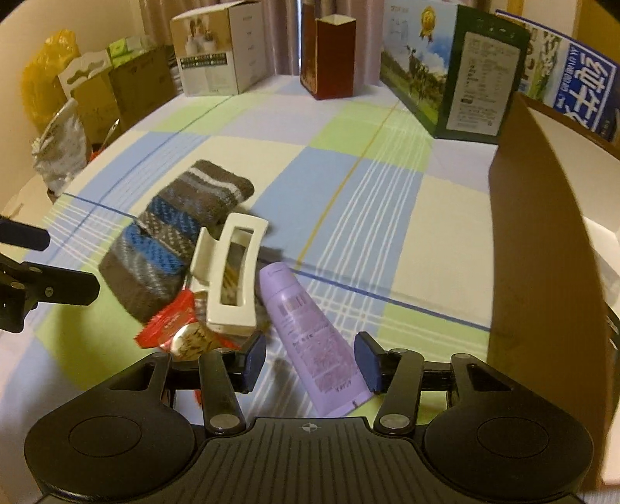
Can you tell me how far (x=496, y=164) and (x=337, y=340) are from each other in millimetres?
271

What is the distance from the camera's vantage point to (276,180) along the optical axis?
0.977ft

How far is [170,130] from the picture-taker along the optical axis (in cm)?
39.8

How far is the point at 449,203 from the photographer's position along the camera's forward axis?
0.890 ft

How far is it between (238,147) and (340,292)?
0.798ft

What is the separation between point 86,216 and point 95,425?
13.92 inches

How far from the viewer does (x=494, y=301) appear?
20.1 centimetres

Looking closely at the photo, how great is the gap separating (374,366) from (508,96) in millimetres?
417

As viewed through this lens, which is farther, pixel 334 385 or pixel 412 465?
pixel 334 385

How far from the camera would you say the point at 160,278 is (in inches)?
7.36

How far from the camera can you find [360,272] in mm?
226

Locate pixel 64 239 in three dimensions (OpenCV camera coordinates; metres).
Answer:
(-0.307, -0.037, 0.267)

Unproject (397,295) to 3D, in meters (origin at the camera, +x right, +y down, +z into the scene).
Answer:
(0.067, 0.020, 0.212)

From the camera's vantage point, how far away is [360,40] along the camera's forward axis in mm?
450

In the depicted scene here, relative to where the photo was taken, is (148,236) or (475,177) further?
(475,177)

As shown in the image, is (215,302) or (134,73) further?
(134,73)

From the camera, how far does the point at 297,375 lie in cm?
18.0
